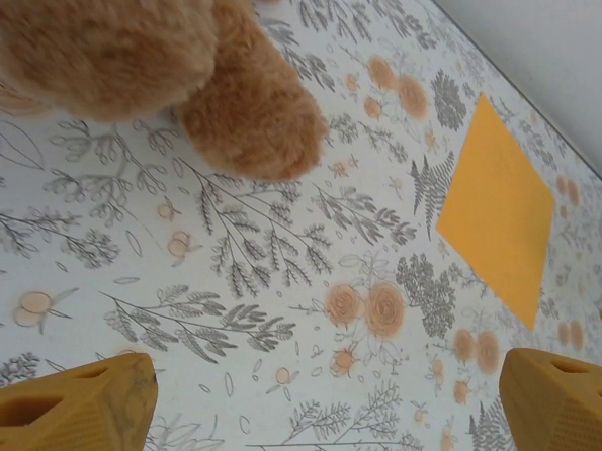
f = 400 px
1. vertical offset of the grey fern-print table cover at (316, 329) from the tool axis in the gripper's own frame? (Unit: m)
Move the gripper 0.103 meters down.
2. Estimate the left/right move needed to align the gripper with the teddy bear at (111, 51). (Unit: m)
Probably 0.056 meters left.
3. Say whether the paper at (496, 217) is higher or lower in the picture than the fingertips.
In the picture, the paper at (496, 217) appears higher than the fingertips.
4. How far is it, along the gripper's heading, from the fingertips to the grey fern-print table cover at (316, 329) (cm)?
Approx. 13.7 centimeters.
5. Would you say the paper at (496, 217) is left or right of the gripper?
From what I can see, right.
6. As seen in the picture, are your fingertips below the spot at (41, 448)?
No.
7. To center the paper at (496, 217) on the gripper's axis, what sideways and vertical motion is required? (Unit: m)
It's 0.184 meters right and 0.106 meters down.
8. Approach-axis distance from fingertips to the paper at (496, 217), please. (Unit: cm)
About 31.9 centimeters, forward only.
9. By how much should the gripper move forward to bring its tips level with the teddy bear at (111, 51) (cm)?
Looks like 4.1 centimeters.
